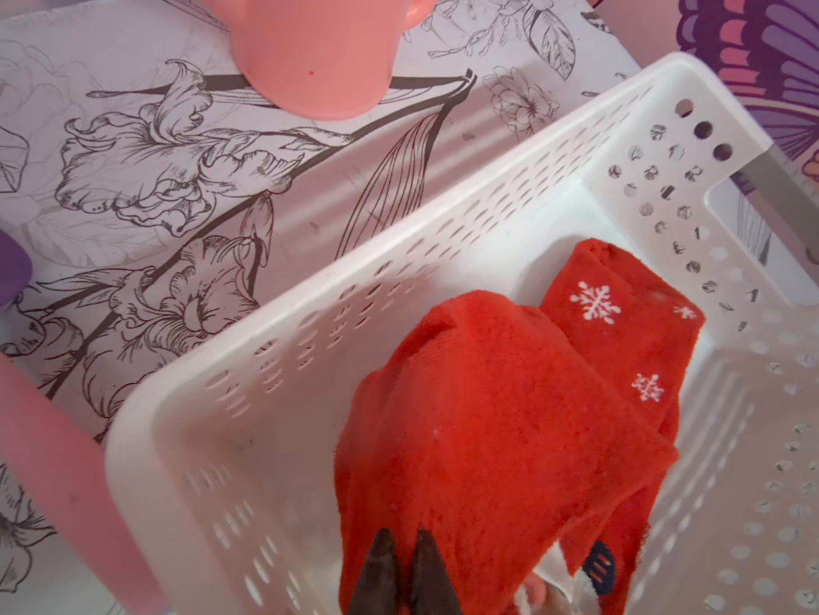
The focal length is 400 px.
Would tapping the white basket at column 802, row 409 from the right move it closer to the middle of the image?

Yes.

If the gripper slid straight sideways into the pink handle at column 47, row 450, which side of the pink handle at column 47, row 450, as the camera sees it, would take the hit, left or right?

Right.

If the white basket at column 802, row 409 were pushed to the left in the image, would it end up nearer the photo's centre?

Yes.

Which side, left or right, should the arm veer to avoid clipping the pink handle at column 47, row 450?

Right.

